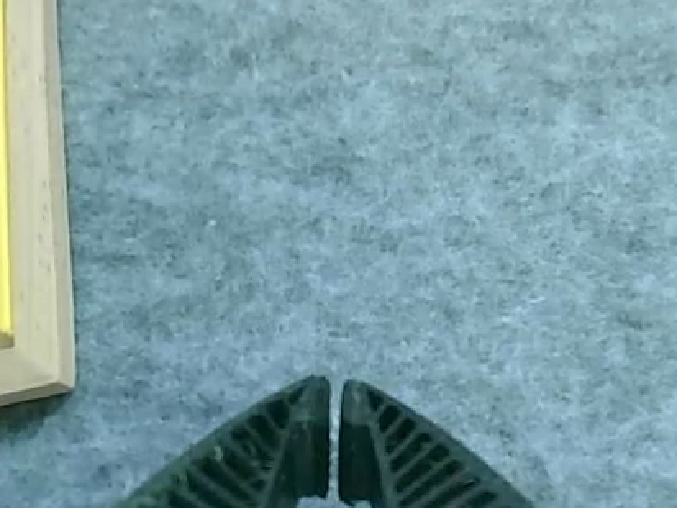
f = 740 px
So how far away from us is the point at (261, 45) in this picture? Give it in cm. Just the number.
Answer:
18.7
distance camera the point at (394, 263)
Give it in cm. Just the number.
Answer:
16.4
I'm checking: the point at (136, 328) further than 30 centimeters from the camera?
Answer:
No.
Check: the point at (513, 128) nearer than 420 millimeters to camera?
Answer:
Yes.
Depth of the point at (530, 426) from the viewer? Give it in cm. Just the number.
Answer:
14.9
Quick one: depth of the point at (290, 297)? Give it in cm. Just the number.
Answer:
16.4
